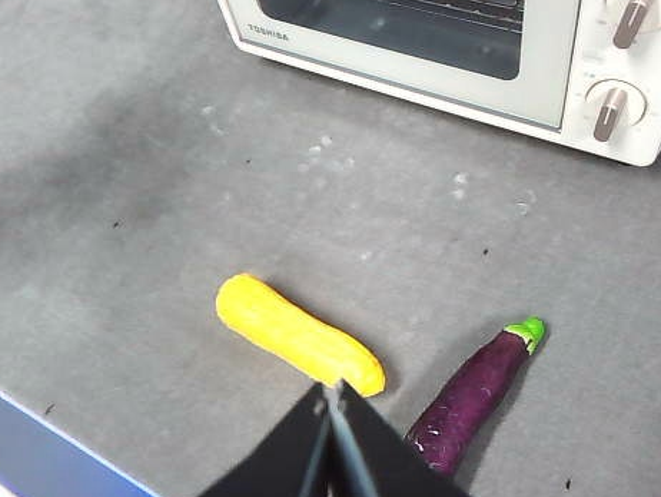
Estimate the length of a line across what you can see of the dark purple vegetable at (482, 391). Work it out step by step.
Actual span ≈ 3.0 cm
Opposite edges: (455, 373), (499, 403)
Span in the image = √((499 - 455)² + (403 - 373)²) = 53 px
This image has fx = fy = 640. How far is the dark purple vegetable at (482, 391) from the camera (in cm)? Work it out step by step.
Depth = focal length · actual span / span in the image = 640 · 3.0 / 53 = 36.2 cm
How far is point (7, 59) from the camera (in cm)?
66.9
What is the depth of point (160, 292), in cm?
48.8
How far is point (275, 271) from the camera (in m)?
0.48
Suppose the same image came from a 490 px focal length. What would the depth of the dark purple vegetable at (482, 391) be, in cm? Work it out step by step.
Depth = focal length · actual span / span in the image = 490 · 3.0 / 53 = 27.7 cm
